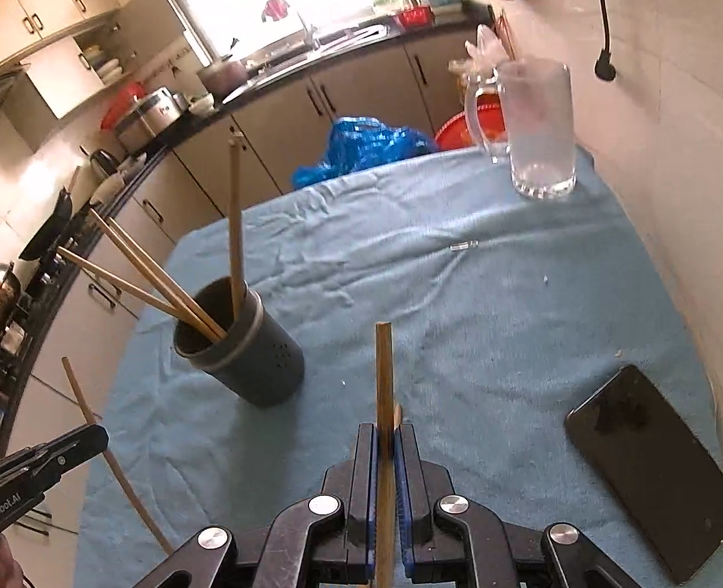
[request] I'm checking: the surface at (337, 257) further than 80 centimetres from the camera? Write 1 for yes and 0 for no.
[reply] 0
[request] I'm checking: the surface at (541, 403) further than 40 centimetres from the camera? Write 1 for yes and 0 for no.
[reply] 0
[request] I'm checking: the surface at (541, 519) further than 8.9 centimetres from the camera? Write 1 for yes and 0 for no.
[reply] 1
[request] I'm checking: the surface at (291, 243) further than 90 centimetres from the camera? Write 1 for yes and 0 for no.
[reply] 0
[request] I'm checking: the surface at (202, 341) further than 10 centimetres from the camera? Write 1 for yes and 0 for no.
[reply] 1
